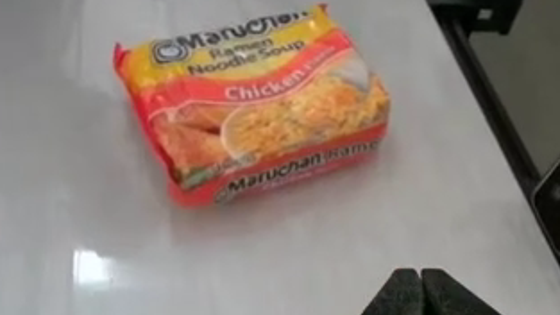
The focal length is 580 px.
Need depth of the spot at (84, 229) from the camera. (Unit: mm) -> Roughly 299 millimetres from the viewpoint.
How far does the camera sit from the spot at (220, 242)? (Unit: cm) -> Its depth is about 29.7 centimetres.
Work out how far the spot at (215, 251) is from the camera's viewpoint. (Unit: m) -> 0.294 metres from the camera.
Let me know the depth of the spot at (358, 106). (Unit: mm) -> 312 millimetres.
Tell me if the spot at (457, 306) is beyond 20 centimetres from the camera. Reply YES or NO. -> NO
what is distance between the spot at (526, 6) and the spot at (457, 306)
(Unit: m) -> Somewhere around 2.134 metres.
